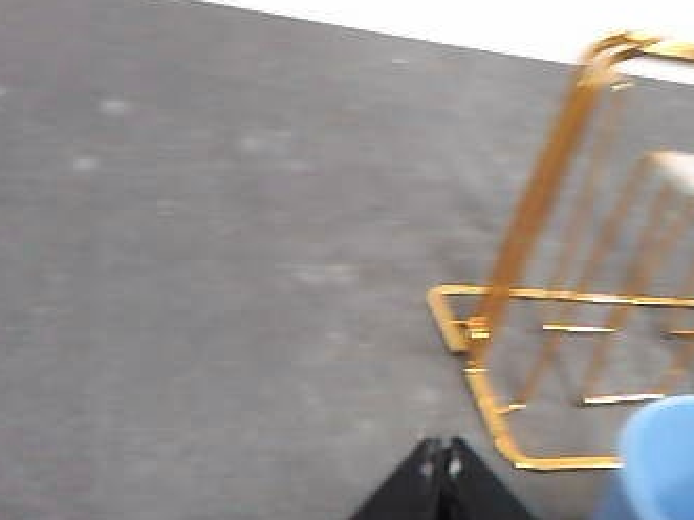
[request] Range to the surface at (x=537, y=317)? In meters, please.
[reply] approximately 0.504 m
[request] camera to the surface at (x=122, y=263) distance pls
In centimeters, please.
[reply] approximately 46.0 cm
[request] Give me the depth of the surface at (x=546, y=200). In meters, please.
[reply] approximately 0.396 m
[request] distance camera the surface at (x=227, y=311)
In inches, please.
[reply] approximately 17.6 in
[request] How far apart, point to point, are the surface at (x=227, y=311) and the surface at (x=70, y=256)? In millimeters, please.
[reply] approximately 76 mm
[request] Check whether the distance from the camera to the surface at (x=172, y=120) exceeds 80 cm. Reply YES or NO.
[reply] NO
